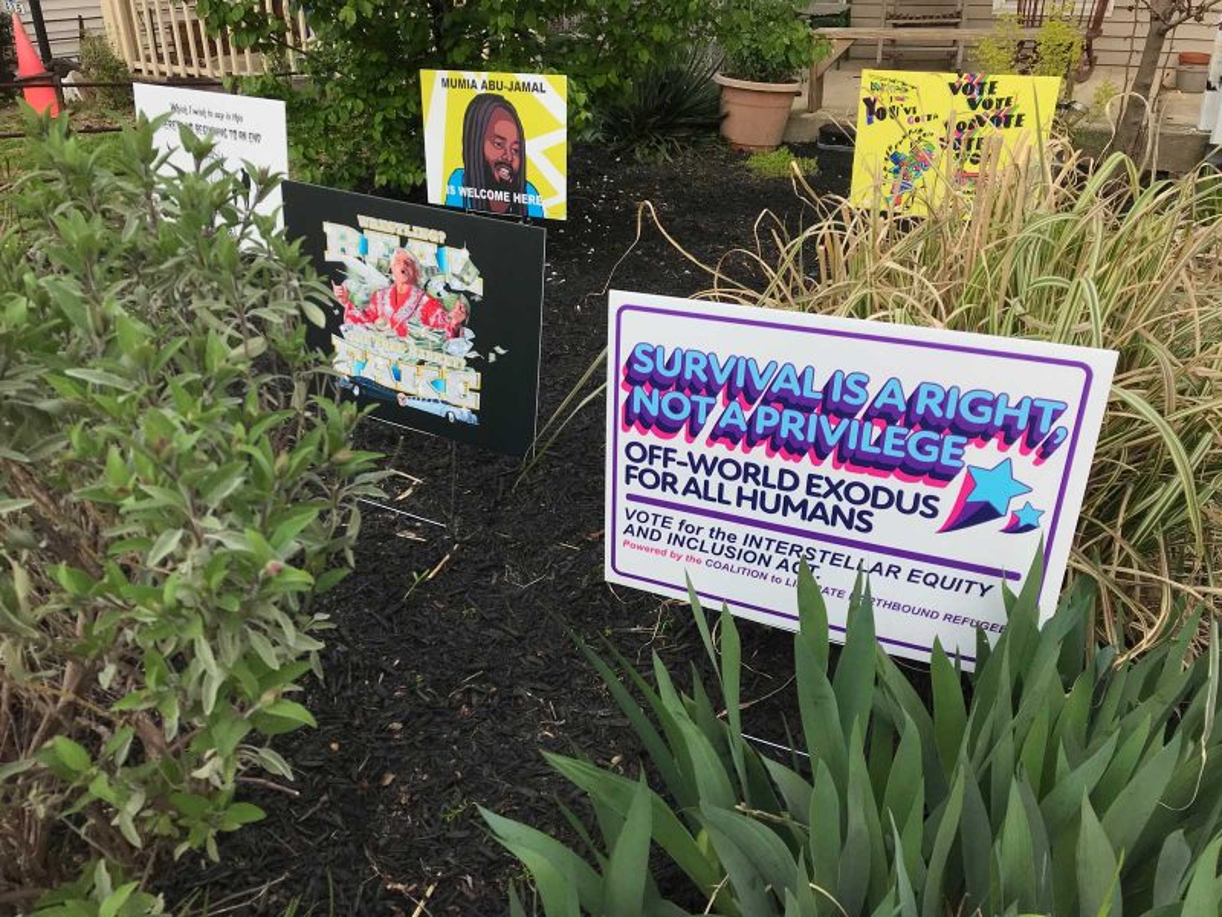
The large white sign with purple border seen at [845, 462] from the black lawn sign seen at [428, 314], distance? 0.80 m.
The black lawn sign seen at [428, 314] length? 0.60 m.
